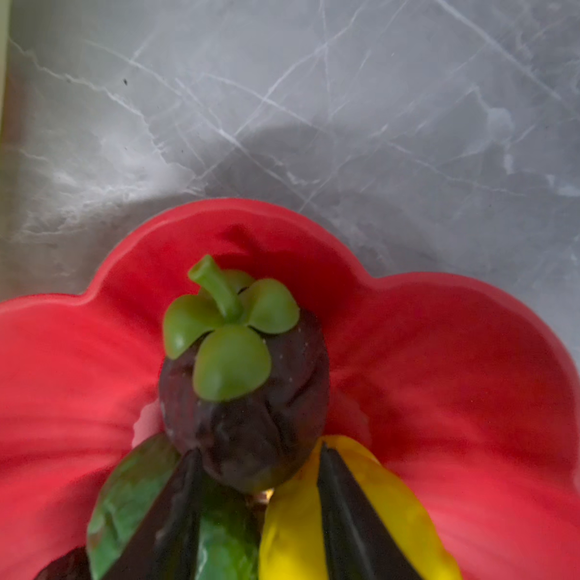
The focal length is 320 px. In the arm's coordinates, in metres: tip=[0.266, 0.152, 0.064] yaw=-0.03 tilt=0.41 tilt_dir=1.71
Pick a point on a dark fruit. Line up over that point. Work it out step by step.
Dark fruit: pixel (244, 416)
Going straight down, the gripper lands at: (252, 469)
Error right in the image ~ -0.002 m
Error up in the image ~ 0.019 m
Image right, in the arm's axes = (cos(yaw), sin(yaw)) = (cos(-0.03), sin(-0.03)) = (1.000, -0.030)
Image up, in the arm's axes = (-sin(yaw), cos(yaw)) = (0.030, 1.000)
Move = error right * image right + error up * image up = -0.002 * (1.000, -0.030) + 0.019 * (0.030, 1.000) = (-0.001, 0.019) m
Goal = tip + move = (0.266, 0.152) + (-0.001, 0.019) = (0.265, 0.171) m
Length of the move = sqrt((-0.001)**2 + 0.019**2) = 0.019 m
Lined up already (within 0.02 m)? 0.019 < 0.02, so yes
